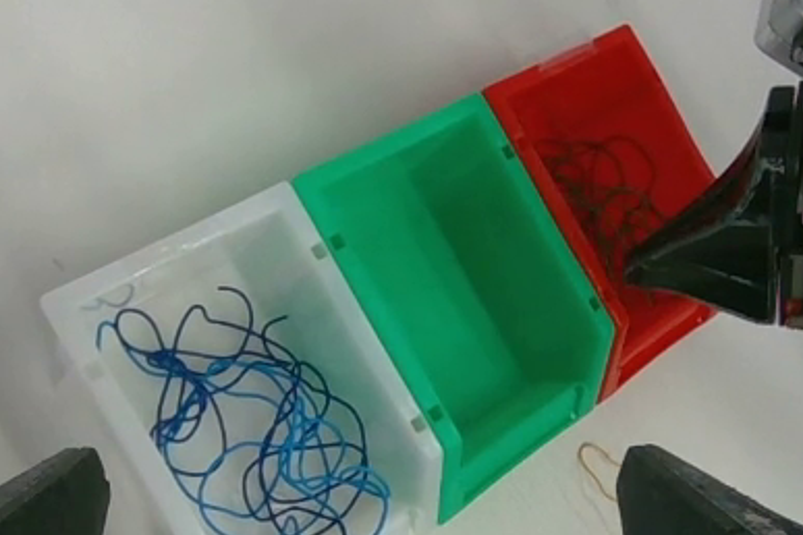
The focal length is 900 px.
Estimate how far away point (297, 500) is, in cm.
43.8
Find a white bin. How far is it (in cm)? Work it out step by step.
Position in the image: (256, 249)
Edge pixels: (144, 483), (384, 352)
Span in pixels = sqrt((384 - 144)^2 + (483 - 352)^2) = 273 px
Real span: about 11.9 cm
Depth = focal length * real span / span in pixels = 900 * 11.9 / 273 = 39.2 cm
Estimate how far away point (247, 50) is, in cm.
49.4
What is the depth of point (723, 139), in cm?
63.7
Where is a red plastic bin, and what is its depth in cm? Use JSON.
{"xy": [586, 110], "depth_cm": 54.5}
